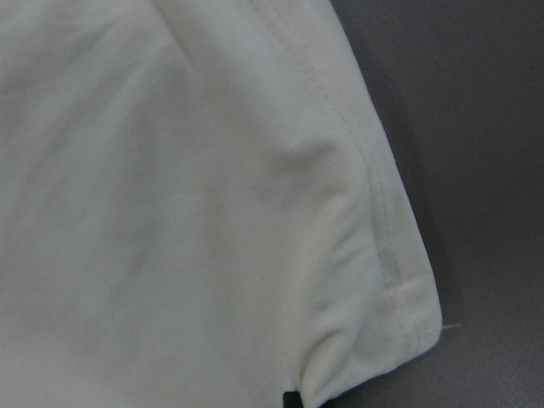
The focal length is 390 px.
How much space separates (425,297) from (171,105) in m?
0.125

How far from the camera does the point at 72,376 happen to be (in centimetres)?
15.4

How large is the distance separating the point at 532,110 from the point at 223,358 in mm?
159

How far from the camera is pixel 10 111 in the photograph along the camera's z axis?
0.508 feet

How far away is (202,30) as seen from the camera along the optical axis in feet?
0.490

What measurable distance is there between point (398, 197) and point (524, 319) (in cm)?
7.5

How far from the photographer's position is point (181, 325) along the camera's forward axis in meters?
0.155

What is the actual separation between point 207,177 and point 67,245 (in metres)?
0.062

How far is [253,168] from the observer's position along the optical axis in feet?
0.505

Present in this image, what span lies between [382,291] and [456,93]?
0.086 metres

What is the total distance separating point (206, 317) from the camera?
155mm

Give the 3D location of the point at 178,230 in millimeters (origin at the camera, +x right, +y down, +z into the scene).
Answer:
(-37, 11, 155)

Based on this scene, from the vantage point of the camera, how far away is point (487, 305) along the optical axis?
162 mm

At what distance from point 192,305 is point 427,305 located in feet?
0.304

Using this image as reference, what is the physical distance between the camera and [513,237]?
0.161m

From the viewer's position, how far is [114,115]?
0.154 metres

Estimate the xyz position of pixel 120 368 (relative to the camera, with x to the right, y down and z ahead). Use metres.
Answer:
(-0.060, 0.065, 0.153)

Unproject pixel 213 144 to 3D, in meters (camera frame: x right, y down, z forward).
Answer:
(-0.023, -0.023, 0.155)
